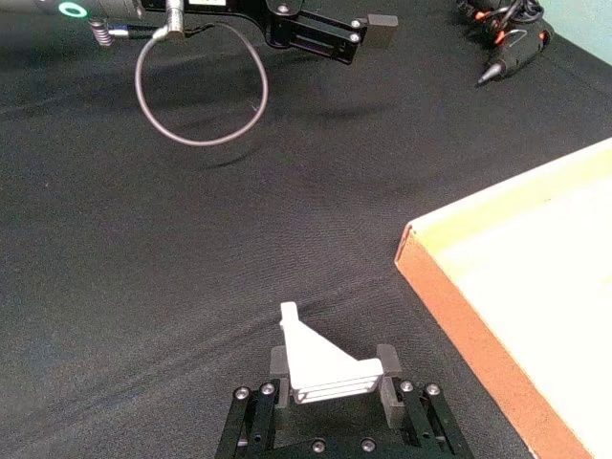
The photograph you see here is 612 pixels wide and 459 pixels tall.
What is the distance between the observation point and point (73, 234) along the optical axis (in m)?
0.240

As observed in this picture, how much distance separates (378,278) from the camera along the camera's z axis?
227 mm

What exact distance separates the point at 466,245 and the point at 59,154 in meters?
0.299

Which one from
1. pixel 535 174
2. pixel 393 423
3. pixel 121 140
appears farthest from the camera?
pixel 121 140

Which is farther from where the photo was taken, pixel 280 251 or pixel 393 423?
pixel 280 251

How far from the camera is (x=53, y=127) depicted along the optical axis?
298mm

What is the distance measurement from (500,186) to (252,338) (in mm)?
167

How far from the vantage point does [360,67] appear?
1.185ft

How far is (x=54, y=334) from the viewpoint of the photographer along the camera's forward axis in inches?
7.95

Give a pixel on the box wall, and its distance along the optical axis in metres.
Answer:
[459, 316], 0.188 metres

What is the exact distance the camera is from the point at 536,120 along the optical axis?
32.4cm

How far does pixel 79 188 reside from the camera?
0.262m

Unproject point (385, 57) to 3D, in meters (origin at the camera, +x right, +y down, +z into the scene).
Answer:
(0.080, -0.172, 0.373)

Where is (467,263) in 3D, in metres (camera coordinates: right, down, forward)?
(0.101, 0.021, 0.233)

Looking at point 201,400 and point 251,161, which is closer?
point 201,400

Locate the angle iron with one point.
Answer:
(316,367)

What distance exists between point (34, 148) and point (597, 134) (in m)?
0.453

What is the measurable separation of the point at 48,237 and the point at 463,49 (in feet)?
1.340

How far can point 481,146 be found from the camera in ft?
0.988
